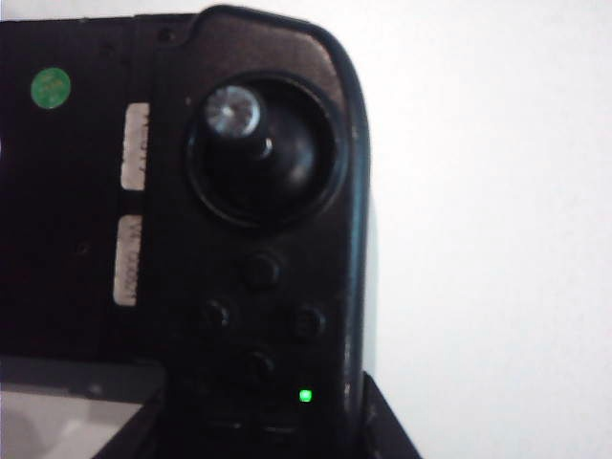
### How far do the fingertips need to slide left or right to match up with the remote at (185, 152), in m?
left: 0.016 m

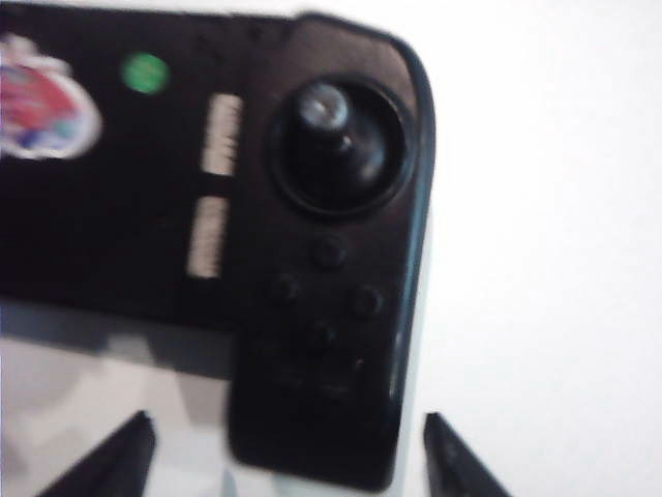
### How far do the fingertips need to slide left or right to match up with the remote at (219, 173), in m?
left: 0.021 m

